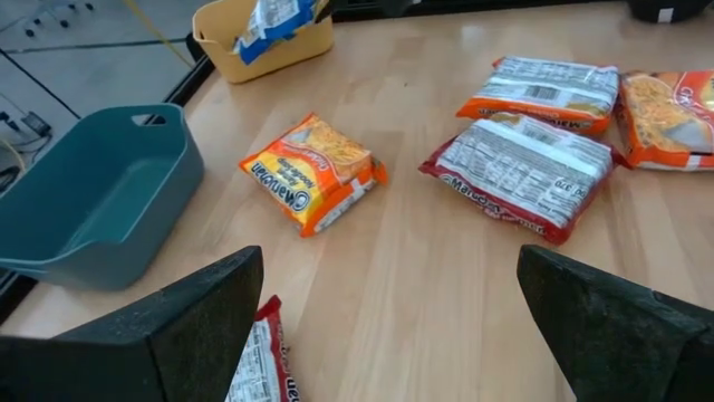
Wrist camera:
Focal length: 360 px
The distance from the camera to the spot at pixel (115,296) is 34.0 cm.
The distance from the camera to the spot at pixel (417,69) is 48.3 cm.
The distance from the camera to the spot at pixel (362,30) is 58.5 cm.
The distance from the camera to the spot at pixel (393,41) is 54.2 cm.
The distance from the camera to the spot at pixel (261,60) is 52.9 cm.
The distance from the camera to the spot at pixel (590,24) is 47.5 cm.
